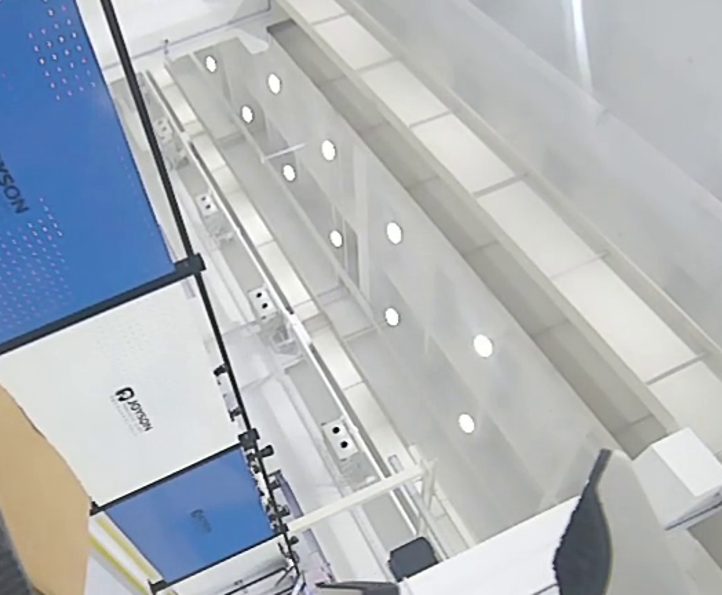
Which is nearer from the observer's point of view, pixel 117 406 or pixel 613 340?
pixel 117 406

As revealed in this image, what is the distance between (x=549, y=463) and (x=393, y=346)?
9.793 feet

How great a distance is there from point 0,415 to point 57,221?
2.13 m

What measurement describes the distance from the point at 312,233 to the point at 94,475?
7.92 meters

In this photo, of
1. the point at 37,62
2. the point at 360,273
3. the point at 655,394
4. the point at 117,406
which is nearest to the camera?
the point at 37,62

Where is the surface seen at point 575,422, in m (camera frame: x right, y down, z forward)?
(2.790, 1.643, 8.802)

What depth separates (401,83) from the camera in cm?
1029.9

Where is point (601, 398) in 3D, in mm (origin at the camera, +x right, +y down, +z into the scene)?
(3033, 1304, 8623)

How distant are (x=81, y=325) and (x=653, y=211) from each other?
7373 mm

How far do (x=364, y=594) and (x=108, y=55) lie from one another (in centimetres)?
230.1

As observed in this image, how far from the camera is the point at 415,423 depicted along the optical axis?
9.91 m

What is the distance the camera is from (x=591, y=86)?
8629mm

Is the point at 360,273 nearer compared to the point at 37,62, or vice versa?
the point at 37,62

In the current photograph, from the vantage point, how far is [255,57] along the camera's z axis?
37.603 feet

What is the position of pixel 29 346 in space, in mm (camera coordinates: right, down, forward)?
(-1392, 188, 2647)

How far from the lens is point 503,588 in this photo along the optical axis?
6.83 meters

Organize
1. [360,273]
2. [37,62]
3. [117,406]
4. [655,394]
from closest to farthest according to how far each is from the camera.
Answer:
1. [37,62]
2. [117,406]
3. [655,394]
4. [360,273]

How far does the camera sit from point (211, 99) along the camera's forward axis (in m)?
11.72

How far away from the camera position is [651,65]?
25.788 ft

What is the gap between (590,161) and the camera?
8.92 meters

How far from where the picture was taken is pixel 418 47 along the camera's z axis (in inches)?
415.77

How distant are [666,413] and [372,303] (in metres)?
4.54

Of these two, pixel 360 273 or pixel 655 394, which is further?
pixel 360 273
